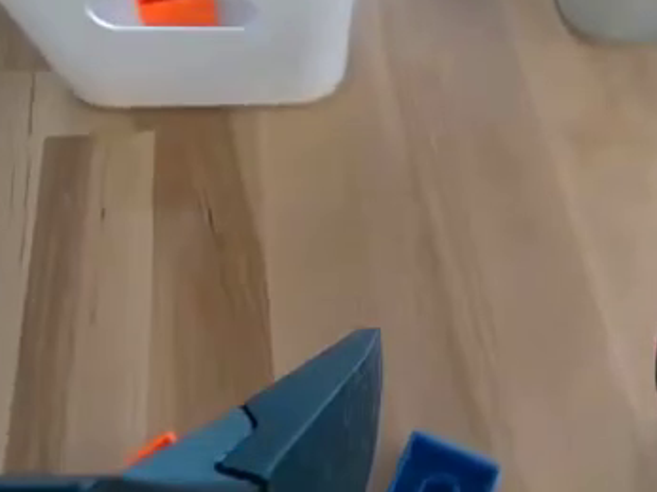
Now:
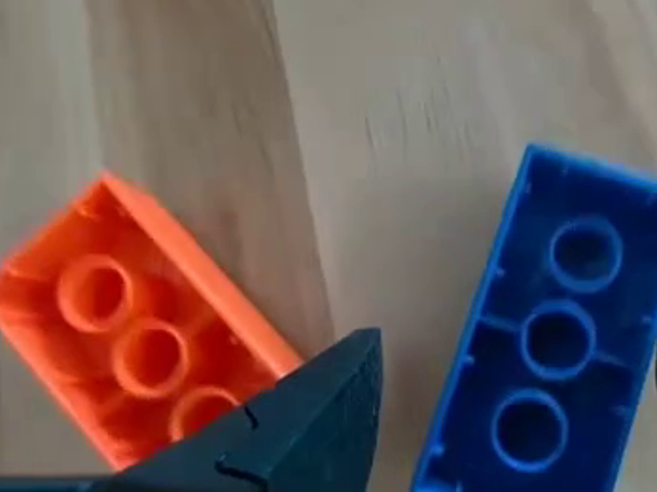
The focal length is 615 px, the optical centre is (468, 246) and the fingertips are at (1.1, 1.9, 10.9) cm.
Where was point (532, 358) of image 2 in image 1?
out of view
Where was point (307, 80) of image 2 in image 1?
[287, 342]
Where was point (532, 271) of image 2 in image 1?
out of view
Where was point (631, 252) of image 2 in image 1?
out of view
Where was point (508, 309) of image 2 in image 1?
out of view
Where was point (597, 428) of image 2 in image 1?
out of view
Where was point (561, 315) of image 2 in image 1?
out of view
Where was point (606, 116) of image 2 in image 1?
[460, 408]
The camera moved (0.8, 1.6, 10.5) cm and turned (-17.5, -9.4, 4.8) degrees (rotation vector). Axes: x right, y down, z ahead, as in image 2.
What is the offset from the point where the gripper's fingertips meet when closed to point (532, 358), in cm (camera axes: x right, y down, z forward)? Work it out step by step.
Same point in image 1: out of view, so can't triangulate
Estimated depth ≈ 10.8 cm
Right of the camera = (x - centre x) * depth / focal length = (532 - 468) * 10.8 / 615 = 1.1 cm
Down from the camera = (y - centre y) * depth / focal length = (358 - 246) * 10.8 / 615 = 2.0 cm
From the fingertips = (right, down, depth) - fingertips = (1.1, 2.0, 10.8) - (1.1, 1.9, 10.9) = (0.0, 0.1, -0.1) cm
Is that point where the fingertips would close? yes
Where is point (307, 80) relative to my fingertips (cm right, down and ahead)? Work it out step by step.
Same point in image 1: (287, 342)
Lens distortion: small
Without the rotation = (287, 342) rotated by (17.5, 9.4, -4.8) degrees = (394, 163)
Disparity in x = 394 - 307 = 87 px
Pixels from centre = 394 - 468 = -74 px
Depth = (focal length * move right - pixels from centre * move ahead) / disparity = (615 * 0.8 - (-74) * 10.5) / 87 = (492 - (-777)) / 87 = 1269 / 87 = 14.6 cm
Right of the camera = (x - centre x) * depth / focal length = (307 - 468) * 14.6 / 615 = -3.8 cm
Down from the camera = (y - centre y) * depth / focal length = (80 - 246) * 14.6 / 615 = -3.9 cm
From the fingertips = (right, down, depth) - fingertips = (-3.8, -3.9, 14.6) - (1.1, 1.9, 10.9) = (-4.9, -5.8, 3.7) cm
Is that point where the fingertips would close? no
